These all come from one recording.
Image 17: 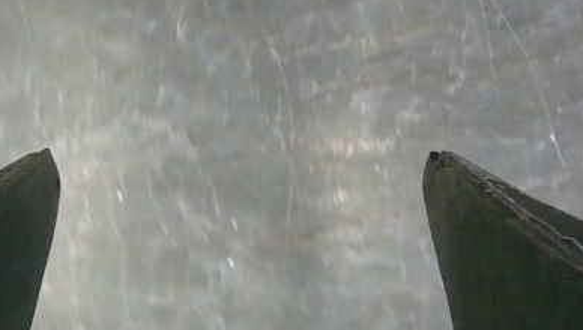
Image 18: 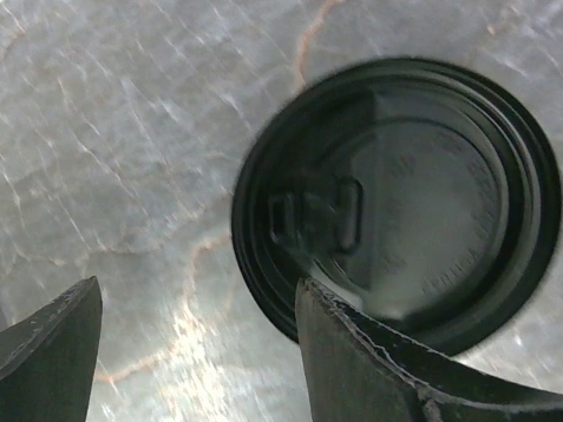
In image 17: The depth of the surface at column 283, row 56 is 38.4cm.
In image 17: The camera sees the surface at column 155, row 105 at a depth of 39.0cm.
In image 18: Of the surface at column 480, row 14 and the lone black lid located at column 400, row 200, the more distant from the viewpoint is the surface at column 480, row 14.
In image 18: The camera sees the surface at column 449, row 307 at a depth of 17.0cm.
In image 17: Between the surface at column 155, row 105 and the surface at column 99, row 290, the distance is 12.3cm.
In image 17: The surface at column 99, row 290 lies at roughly 41.2cm from the camera.
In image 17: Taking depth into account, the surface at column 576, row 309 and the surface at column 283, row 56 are 31.2cm apart.
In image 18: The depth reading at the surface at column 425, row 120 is 16.2cm.
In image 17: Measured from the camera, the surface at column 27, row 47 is 38.2cm away.
